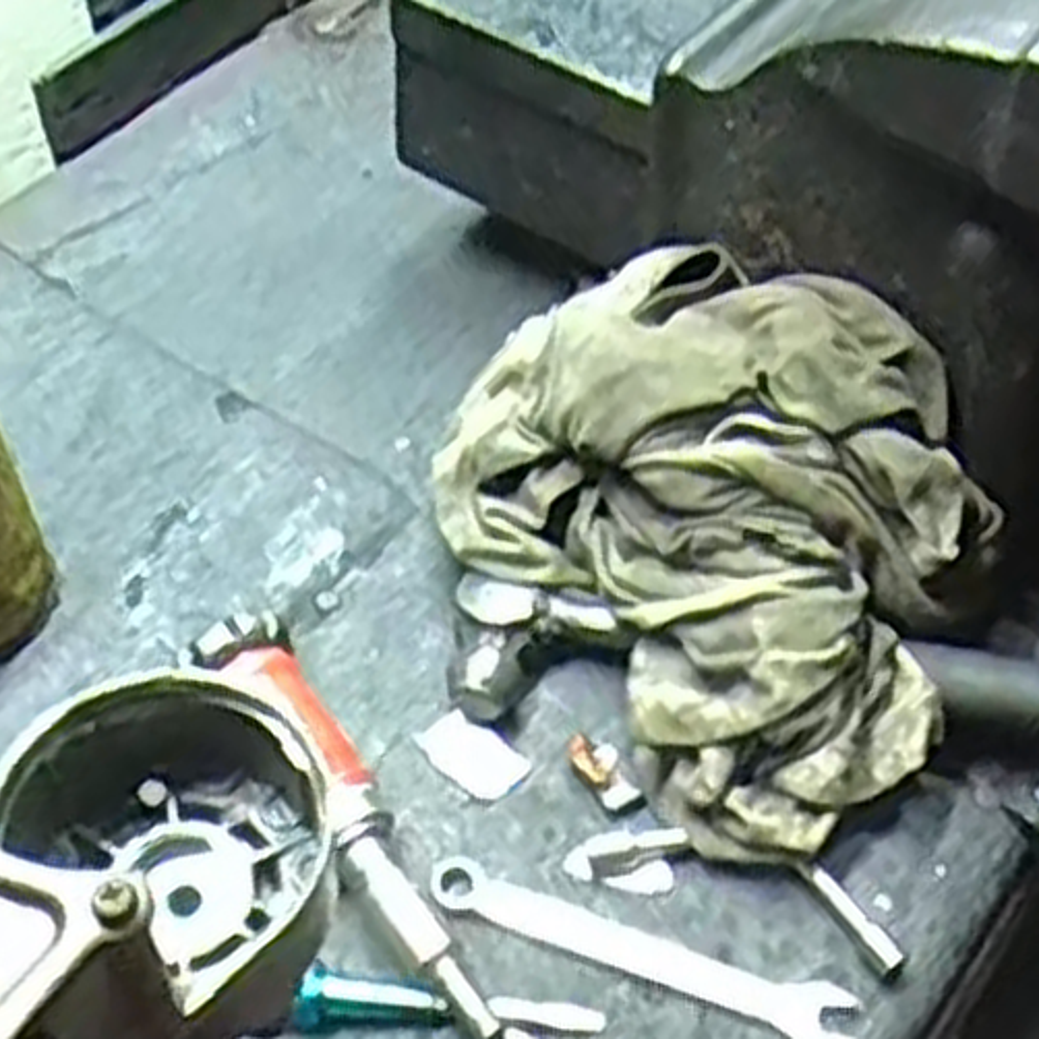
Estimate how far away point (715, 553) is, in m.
0.541
